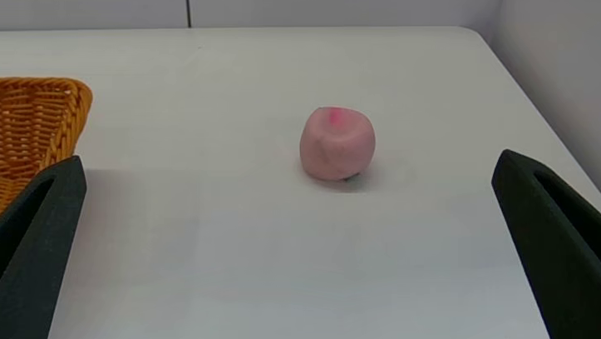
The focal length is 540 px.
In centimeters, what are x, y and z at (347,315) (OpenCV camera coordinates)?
(2.7, 8.7, 32.1)

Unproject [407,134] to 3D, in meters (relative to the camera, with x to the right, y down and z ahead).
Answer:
(0.092, -0.030, 0.487)

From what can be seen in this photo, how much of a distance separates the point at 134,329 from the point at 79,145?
0.216 m

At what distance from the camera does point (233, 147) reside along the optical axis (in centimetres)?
46.0

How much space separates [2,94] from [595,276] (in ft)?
1.339

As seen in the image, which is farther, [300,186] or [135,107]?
[135,107]

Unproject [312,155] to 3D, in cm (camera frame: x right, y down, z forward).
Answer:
(0.8, -1.0, 41.3)

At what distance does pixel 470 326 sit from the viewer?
31.9cm

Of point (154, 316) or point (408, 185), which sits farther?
point (408, 185)

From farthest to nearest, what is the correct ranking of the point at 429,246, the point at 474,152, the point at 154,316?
the point at 474,152 → the point at 429,246 → the point at 154,316

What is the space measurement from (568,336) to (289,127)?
15.83 inches

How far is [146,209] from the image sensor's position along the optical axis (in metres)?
0.390

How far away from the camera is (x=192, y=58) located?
0.605m

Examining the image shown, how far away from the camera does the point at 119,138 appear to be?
1.529ft

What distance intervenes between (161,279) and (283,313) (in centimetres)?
8.1

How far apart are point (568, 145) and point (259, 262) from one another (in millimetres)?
339

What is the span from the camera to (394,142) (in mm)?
476

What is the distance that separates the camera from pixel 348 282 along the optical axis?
34.2cm

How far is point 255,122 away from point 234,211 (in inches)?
5.08

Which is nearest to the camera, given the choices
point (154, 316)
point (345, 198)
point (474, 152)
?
point (154, 316)

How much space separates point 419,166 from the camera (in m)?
0.450

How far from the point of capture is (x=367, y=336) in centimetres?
30.8

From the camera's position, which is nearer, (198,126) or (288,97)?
(198,126)
